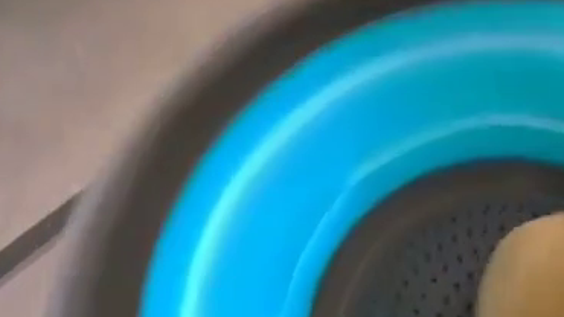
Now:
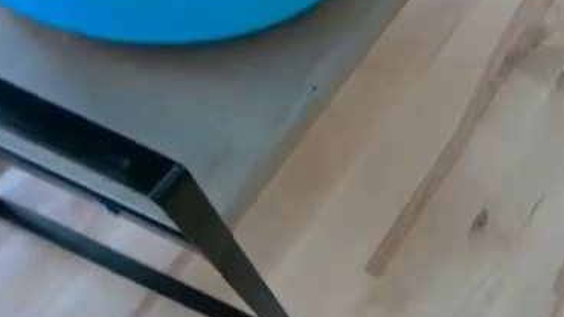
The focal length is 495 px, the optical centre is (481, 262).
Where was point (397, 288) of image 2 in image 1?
out of view
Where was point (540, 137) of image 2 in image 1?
out of view
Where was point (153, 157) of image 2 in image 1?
moved
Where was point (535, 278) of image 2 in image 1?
out of view
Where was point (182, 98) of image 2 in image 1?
out of view
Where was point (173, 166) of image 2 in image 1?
moved
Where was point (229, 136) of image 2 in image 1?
out of view
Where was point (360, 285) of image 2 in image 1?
out of view
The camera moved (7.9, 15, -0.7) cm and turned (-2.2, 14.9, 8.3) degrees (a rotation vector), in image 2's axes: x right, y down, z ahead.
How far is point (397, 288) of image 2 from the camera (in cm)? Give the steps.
Match in image 1: out of view, so can't triangulate
Depth ≈ 30.0 cm
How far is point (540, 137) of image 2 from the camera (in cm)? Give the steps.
Match in image 1: out of view, so can't triangulate
Depth ≈ 36.0 cm
